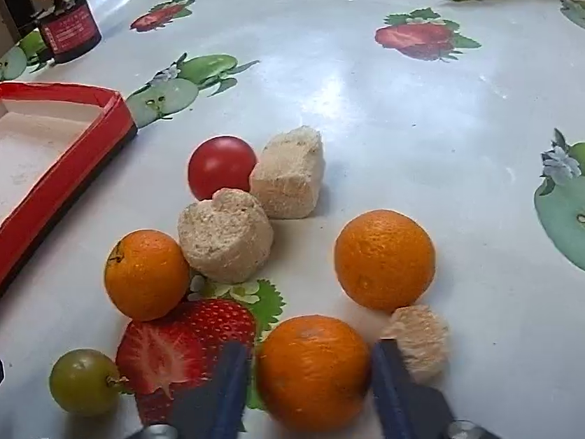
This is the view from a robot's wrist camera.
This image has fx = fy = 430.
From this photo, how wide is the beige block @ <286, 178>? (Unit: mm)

30 mm

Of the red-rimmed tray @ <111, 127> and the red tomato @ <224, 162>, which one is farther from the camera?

the red-rimmed tray

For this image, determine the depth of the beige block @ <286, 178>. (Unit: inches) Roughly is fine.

7 in

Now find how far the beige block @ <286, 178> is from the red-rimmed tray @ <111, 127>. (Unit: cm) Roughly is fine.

13 cm

